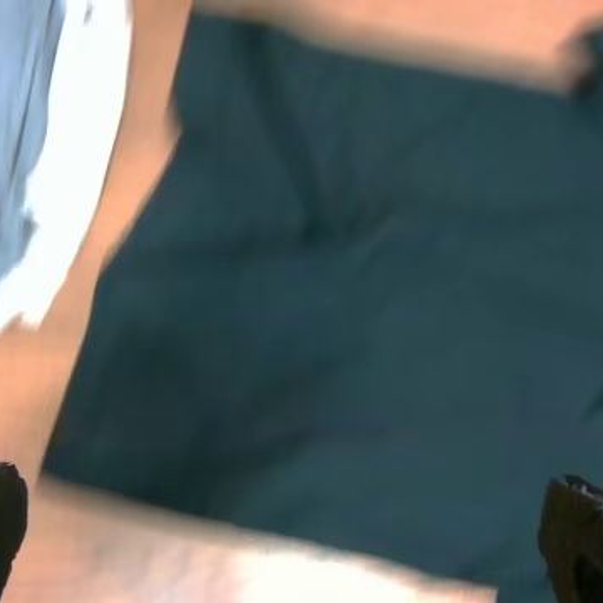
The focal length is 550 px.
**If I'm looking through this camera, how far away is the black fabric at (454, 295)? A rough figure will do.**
465 mm

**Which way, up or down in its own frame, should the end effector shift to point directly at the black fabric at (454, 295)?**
Down

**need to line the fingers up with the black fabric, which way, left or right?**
Right

